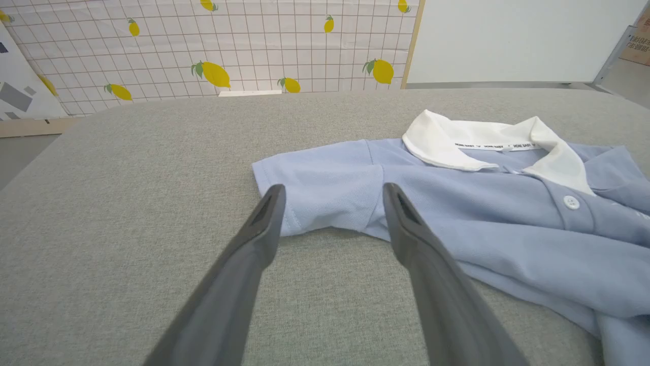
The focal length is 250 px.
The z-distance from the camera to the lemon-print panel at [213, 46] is seventy-eight centimetres.
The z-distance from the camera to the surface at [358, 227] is twenty-one centimetres.
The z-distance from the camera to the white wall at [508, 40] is one hundred five centimetres.
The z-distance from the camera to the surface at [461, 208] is twenty-one centimetres.
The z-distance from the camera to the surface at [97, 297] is seventeen centimetres.
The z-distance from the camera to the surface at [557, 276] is sixteen centimetres.
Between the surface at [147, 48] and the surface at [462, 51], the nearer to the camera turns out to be the surface at [147, 48].
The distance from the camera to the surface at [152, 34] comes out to seventy-three centimetres.
